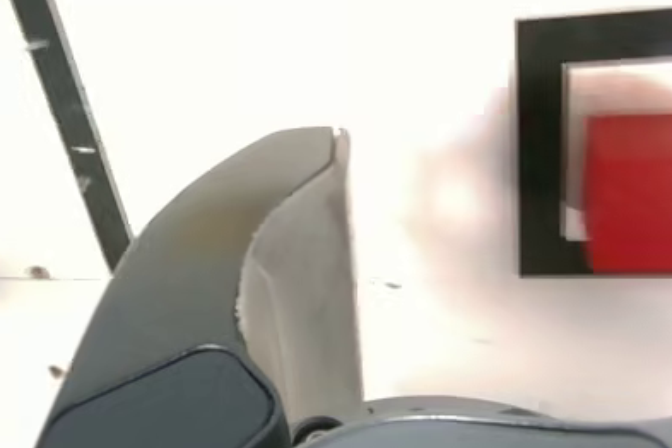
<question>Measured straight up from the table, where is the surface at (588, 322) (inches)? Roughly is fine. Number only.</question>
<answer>0</answer>
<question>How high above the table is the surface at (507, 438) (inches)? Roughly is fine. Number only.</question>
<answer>8</answer>
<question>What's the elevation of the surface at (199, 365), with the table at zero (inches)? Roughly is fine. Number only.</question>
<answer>7</answer>
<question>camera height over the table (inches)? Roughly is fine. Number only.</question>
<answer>9</answer>
